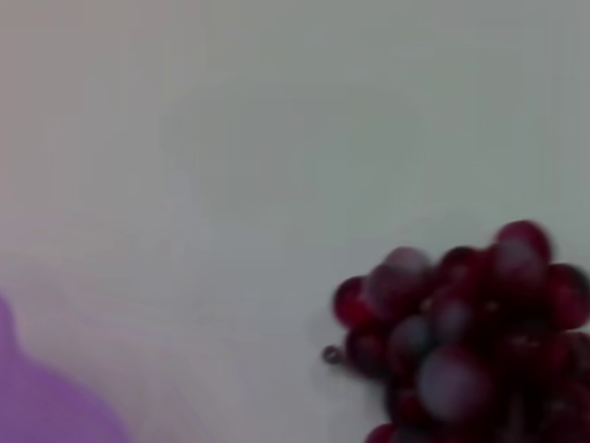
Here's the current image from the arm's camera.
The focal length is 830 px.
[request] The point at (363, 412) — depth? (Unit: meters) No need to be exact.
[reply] around 0.29 m
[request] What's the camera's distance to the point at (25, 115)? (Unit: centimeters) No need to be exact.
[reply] around 41 cm
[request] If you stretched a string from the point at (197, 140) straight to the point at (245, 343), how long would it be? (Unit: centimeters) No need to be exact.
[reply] around 11 cm
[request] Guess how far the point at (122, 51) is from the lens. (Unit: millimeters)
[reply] around 421 mm
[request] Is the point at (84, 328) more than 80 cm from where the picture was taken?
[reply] no
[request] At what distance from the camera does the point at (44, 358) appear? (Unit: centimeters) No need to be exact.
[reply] around 33 cm
